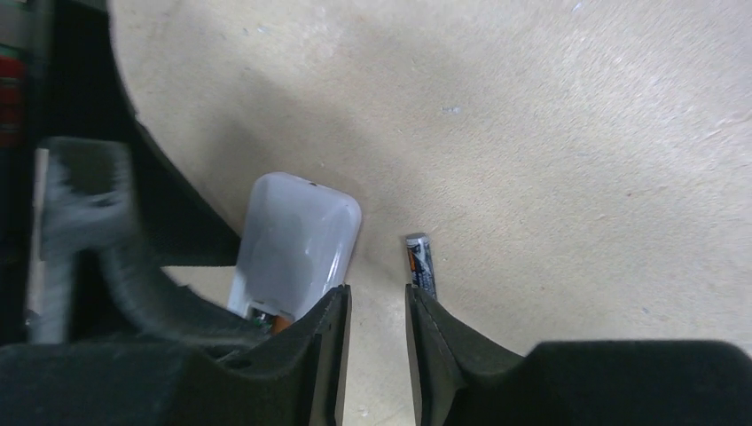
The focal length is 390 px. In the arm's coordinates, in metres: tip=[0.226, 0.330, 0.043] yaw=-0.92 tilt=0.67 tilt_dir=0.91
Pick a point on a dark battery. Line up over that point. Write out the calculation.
Dark battery: at (416, 240)
Going straight down, the gripper lands at: (392, 263)
Gap right in the image ≈ 0.011 m
Gap up in the image ≈ 0.012 m
Image right, in the arm's axes = (cos(yaw), sin(yaw)) = (cos(-0.92), sin(-0.92)) = (0.606, -0.796)
Image up, in the arm's axes = (-sin(yaw), cos(yaw)) = (0.796, 0.606)
Move = gap right · image right + gap up · image up = 0.011 · (0.606, -0.796) + 0.012 · (0.796, 0.606) = (0.016, -0.001) m
Target = tip + move = (0.226, 0.330) + (0.016, -0.001) = (0.242, 0.329) m
Distance to move = √(0.016² + (-0.001)²) = 0.016 m
Lined up before the move (within 0.02 m)? 0.016 < 0.02, so yes
